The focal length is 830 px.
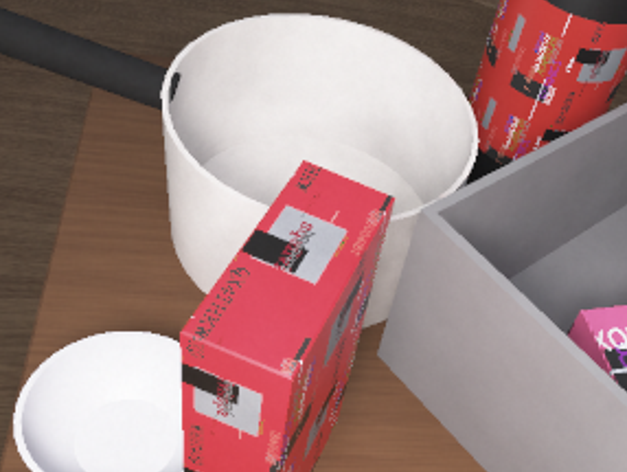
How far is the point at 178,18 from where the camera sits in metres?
1.926

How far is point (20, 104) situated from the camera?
1.683m

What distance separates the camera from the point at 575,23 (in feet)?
1.474

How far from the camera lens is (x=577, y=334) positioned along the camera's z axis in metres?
0.428

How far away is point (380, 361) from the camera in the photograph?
18.44 inches

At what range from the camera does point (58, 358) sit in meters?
0.412

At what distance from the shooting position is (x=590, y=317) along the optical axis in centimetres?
42.0

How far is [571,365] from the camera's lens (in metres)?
0.339

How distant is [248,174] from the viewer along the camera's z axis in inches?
21.66
